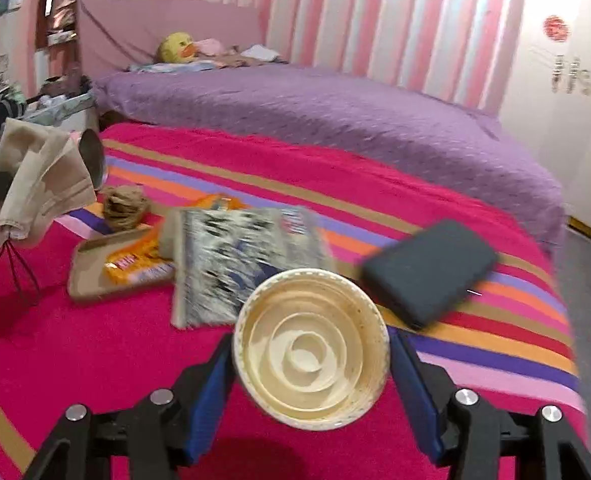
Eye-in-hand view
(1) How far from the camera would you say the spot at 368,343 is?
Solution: 114 mm
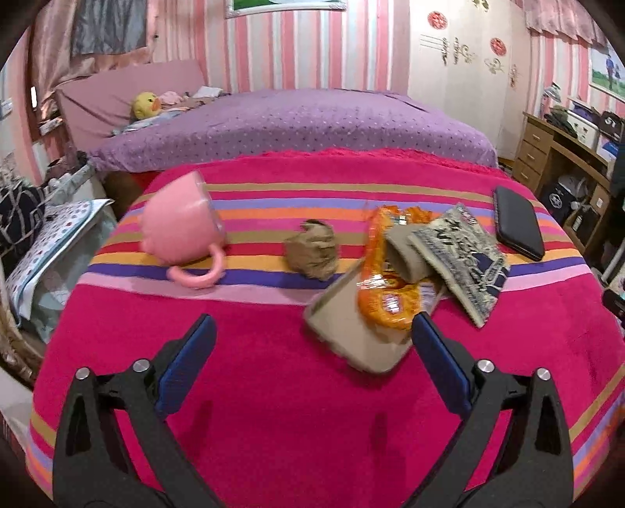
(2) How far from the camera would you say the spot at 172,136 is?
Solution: 849 mm
